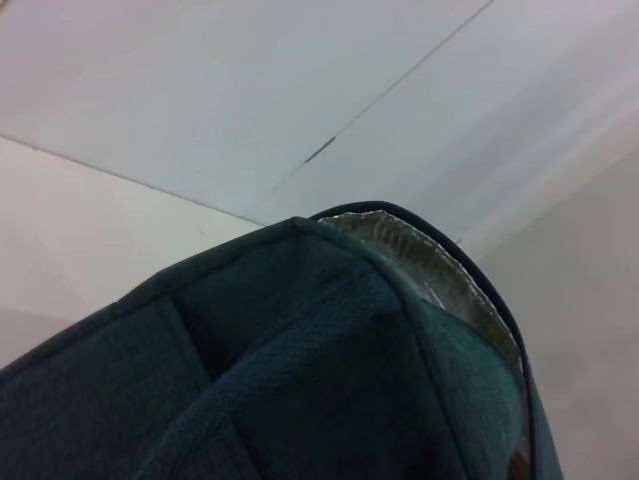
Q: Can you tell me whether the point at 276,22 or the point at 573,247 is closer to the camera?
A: the point at 276,22
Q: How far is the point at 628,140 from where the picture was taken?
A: about 56.5 in
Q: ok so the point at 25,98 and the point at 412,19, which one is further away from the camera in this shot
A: the point at 412,19
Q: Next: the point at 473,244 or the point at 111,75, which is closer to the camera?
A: the point at 111,75
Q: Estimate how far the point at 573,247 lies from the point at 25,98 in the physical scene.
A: about 60.1 in
